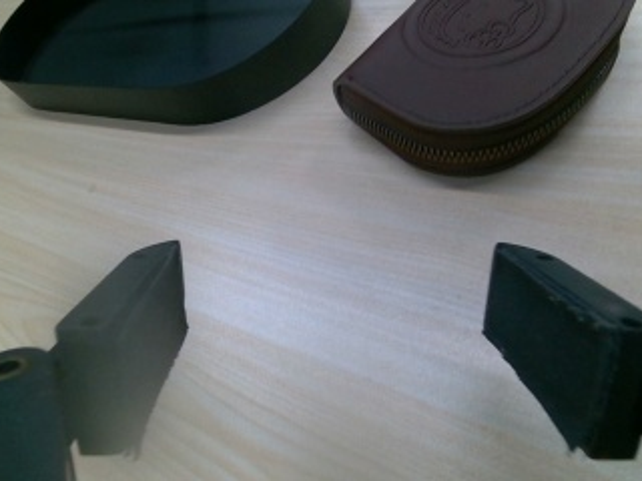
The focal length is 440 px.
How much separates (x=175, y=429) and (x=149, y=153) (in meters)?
0.154

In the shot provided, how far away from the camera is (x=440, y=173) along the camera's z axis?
0.585ft

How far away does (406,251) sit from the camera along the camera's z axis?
0.551 feet

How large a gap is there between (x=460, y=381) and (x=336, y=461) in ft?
0.155

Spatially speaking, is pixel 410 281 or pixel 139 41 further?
pixel 139 41

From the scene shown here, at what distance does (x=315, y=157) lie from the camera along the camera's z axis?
20.5 cm

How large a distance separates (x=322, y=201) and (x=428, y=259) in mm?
54

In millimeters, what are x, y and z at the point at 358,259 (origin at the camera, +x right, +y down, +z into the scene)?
(14, 7, 173)

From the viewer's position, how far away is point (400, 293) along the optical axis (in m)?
0.161

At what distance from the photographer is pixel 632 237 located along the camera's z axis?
0.147 metres

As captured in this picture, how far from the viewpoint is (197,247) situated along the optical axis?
0.656 ft

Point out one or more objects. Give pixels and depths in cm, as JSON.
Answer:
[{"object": "tray", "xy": [173, 99], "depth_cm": 22.8}, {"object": "pouch", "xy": [484, 69], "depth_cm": 16.3}]

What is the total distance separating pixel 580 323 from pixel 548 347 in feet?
0.033

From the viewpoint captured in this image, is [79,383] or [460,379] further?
[460,379]

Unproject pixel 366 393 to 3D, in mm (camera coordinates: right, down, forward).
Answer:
(15, 52, 147)

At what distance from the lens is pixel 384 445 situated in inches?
5.45

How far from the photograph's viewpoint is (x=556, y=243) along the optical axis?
6.03 inches

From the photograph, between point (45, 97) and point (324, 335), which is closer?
point (324, 335)
